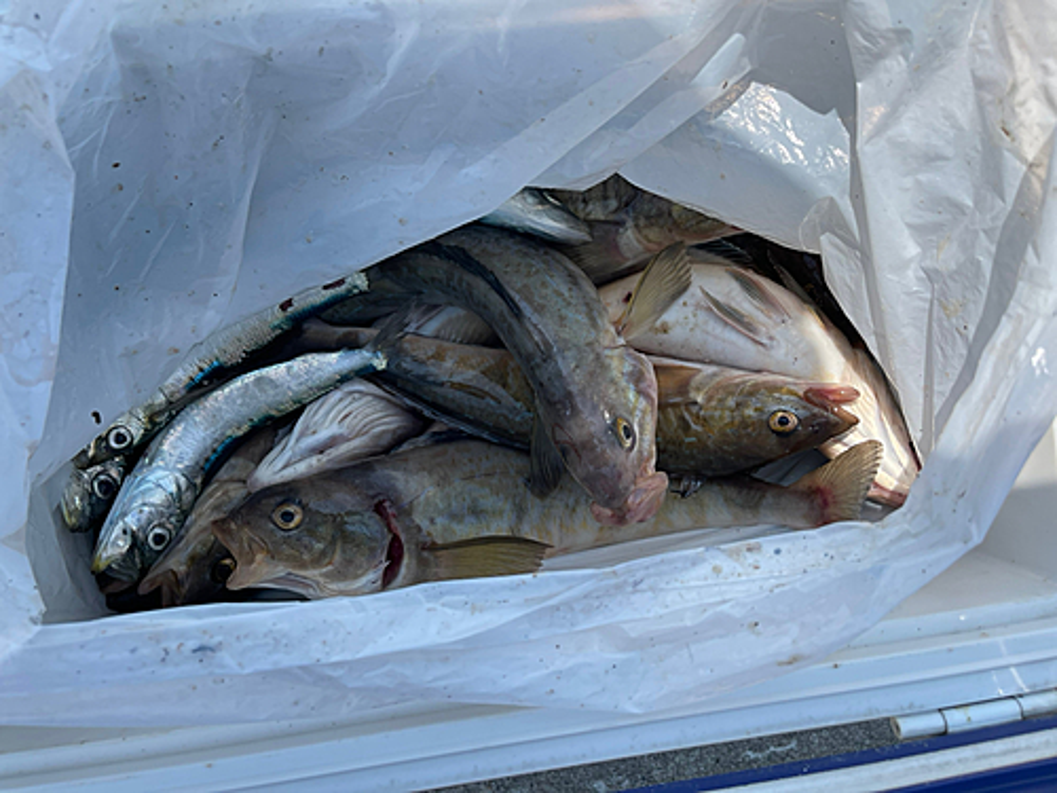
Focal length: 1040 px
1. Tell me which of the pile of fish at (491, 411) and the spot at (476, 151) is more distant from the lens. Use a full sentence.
Of the pile of fish at (491, 411) and the spot at (476, 151), the one sitting further away is the pile of fish at (491, 411).
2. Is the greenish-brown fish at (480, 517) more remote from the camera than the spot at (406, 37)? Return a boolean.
true
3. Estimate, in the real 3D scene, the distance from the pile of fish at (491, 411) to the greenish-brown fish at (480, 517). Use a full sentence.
The real-world distance between the pile of fish at (491, 411) and the greenish-brown fish at (480, 517) is approximately 0.05 m.
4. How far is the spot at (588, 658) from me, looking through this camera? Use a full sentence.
The spot at (588, 658) is at a depth of 0.43 m.
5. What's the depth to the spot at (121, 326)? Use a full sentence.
The scene depth at the spot at (121, 326) is 0.46 m.
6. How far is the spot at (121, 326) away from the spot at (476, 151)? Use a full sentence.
Between the spot at (121, 326) and the spot at (476, 151), the distance is 0.17 m.
